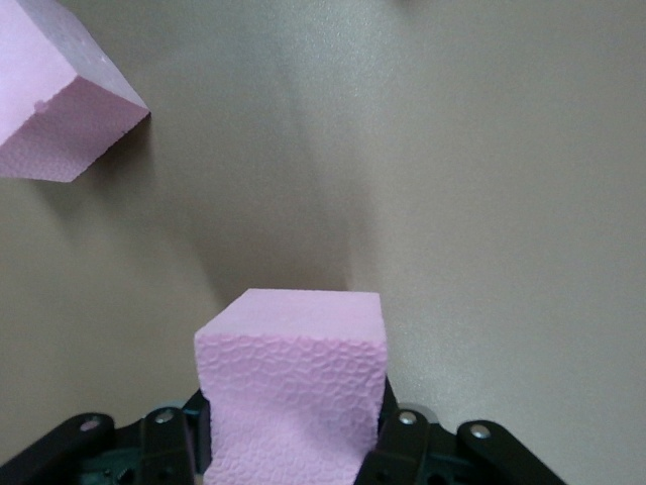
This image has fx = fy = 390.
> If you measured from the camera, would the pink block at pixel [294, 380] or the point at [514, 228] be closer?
the pink block at pixel [294, 380]
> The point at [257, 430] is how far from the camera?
12.0 cm
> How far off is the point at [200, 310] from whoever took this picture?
21.6 cm
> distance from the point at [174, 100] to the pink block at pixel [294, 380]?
16.2 cm
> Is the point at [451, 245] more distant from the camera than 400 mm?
no
